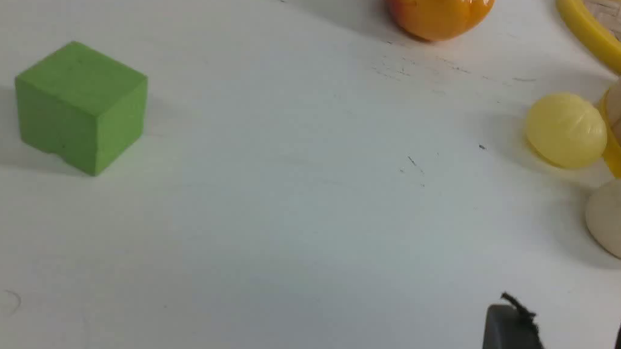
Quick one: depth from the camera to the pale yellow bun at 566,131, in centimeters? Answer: 34.9
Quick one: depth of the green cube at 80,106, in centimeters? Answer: 21.0
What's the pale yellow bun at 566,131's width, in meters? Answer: 0.055
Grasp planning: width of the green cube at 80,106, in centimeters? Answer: 5.3
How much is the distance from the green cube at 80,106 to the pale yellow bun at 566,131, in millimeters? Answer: 276
